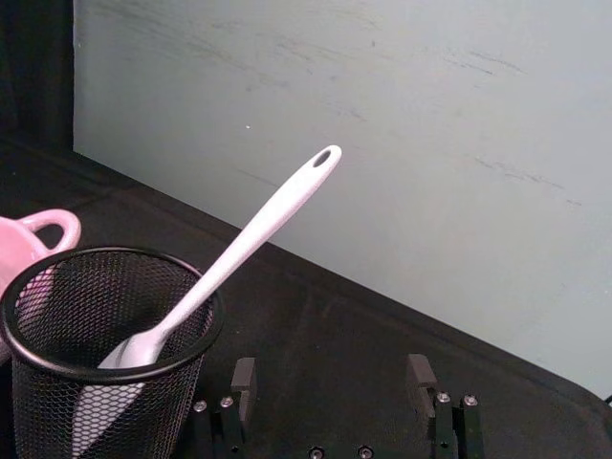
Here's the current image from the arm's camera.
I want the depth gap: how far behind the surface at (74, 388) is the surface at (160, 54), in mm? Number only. 604
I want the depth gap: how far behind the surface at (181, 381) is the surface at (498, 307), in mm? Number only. 554
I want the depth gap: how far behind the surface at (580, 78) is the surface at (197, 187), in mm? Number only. 272
